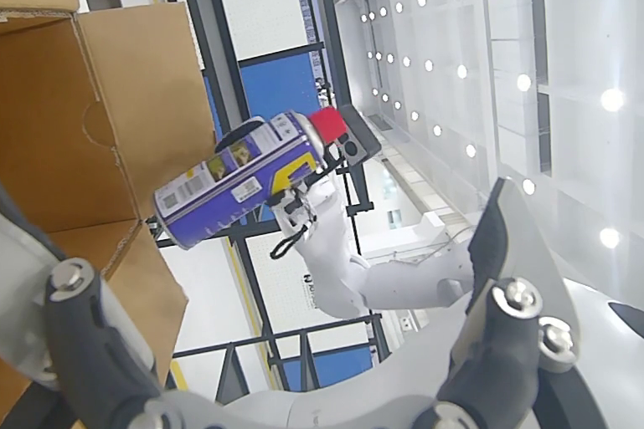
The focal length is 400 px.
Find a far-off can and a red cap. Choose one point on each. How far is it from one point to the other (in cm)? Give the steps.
Far-off can: pixel (272, 156), depth: about 36.4 cm
Red cap: pixel (327, 120), depth: about 39.5 cm
Gap across the image: about 6.4 cm
Depth gap = 39.5 - 36.4 = 3.1 cm
Straight-line distance = sqrt(gap across the image^2 + depth gap^2) = sqrt(6.4^2 + 3.1^2) = 7.1 cm
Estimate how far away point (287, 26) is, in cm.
303.8
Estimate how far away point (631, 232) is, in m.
4.702
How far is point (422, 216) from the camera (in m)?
6.859
